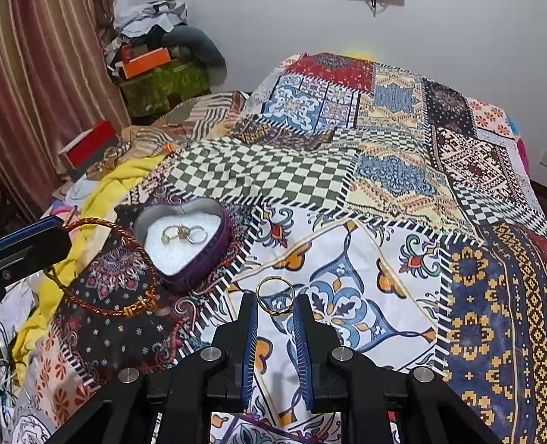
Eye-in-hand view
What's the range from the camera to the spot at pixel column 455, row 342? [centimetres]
Somewhere near 15.5 cm.

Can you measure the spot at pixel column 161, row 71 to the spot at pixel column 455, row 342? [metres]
1.668 m or so.

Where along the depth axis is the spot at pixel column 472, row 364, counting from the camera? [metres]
Close to 0.133 m.

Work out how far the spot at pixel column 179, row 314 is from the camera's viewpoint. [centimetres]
The depth is 22.5 cm.

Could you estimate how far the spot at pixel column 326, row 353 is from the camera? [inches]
About 3.1 in.

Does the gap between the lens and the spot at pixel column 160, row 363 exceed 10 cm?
yes

